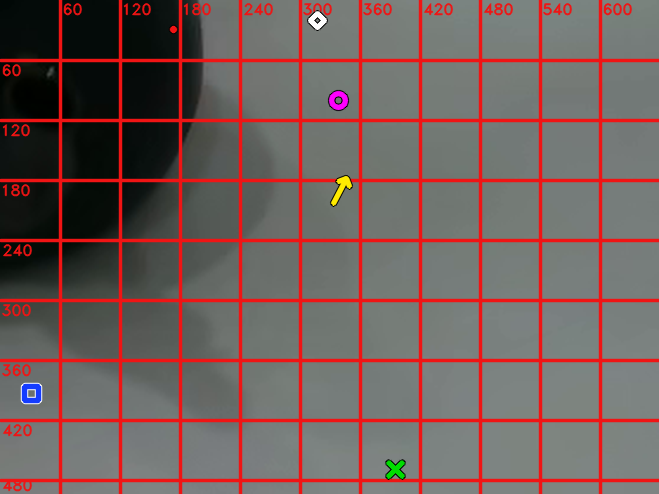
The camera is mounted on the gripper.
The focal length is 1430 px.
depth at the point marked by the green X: 31.5 centimetres
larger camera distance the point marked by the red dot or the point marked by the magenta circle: The point marked by the magenta circle
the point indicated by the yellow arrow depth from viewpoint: 40.1 centimetres
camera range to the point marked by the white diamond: 46.8 centimetres
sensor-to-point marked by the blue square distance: 33.0 centimetres
